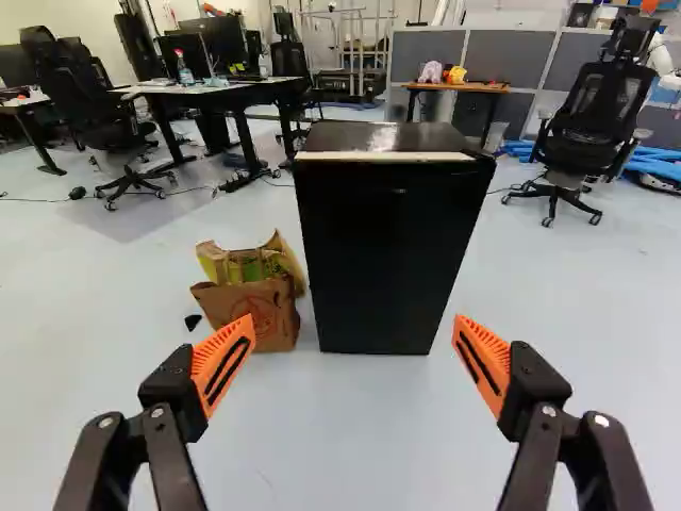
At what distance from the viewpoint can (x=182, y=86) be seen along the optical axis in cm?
179.4

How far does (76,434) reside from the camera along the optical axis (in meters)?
0.812

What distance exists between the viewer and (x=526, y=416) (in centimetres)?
10.7

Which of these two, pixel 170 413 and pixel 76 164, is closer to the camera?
pixel 170 413

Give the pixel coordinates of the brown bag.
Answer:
(280, 332)

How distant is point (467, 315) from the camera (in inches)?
46.67

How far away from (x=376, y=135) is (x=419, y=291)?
0.480m

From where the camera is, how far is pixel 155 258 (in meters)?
1.539

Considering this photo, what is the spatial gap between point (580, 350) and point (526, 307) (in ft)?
0.860

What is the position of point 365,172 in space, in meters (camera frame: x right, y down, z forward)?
(0.032, -0.208, 0.570)

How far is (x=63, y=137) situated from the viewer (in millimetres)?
3667

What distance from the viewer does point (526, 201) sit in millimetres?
2052

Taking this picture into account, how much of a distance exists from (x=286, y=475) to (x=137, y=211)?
7.329 ft

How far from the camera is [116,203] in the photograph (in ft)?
6.978

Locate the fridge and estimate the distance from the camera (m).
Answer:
[394, 250], 0.703 m

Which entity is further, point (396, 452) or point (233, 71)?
point (233, 71)

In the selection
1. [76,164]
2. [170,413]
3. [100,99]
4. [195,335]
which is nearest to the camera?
[170,413]

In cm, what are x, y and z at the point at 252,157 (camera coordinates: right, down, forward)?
(-88.2, -97.2, 226.4)

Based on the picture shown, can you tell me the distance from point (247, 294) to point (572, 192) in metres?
2.428
